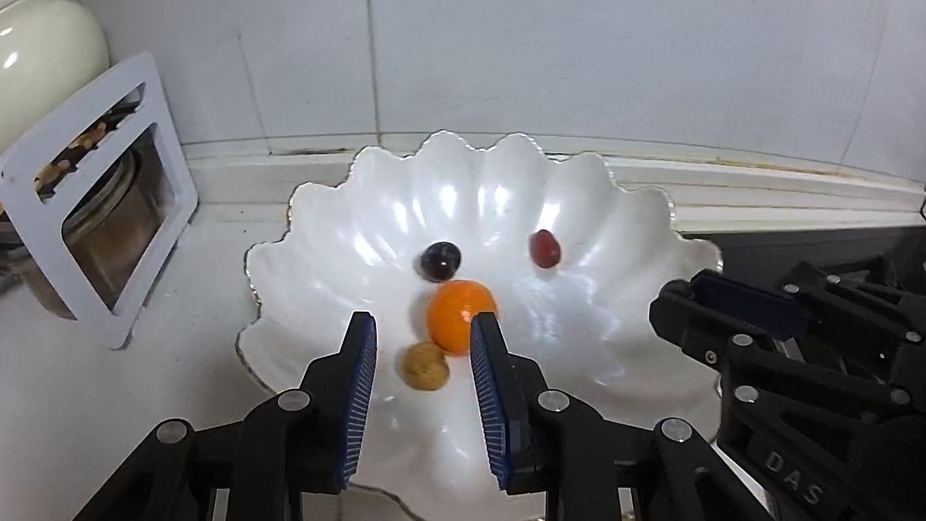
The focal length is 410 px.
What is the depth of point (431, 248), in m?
0.283
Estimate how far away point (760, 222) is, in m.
0.342
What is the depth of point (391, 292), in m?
0.276
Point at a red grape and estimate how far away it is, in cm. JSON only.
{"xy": [543, 248], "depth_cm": 29.7}
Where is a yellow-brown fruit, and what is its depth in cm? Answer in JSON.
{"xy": [425, 366], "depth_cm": 21.2}
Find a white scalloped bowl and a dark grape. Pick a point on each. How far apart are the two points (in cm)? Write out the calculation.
White scalloped bowl: at (594, 190), depth ~ 30.1 cm
Dark grape: at (442, 261), depth ~ 27.8 cm
Offset across the image ~ 13.1 cm
Depth offset = 30.1 - 27.8 = 2.3 cm
Distance = sqrt(offset across the image**2 + depth offset**2) = sqrt(13.1**2 + 2.3**2) = 13.3 cm
